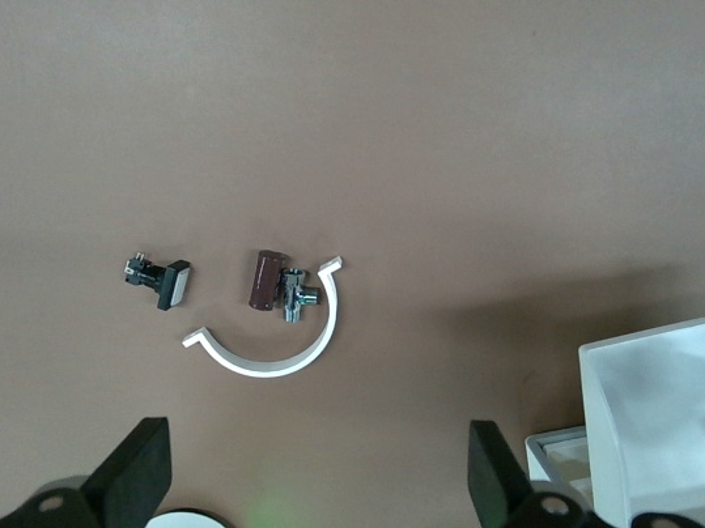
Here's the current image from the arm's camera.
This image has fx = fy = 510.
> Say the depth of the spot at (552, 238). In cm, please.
56.7 cm
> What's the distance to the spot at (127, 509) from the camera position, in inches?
4.8 in
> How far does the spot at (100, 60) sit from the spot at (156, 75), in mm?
57 mm
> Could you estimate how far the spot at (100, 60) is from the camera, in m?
0.504 m
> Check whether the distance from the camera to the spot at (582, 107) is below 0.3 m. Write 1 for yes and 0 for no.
0
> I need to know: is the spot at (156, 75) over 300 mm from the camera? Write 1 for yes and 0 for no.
1
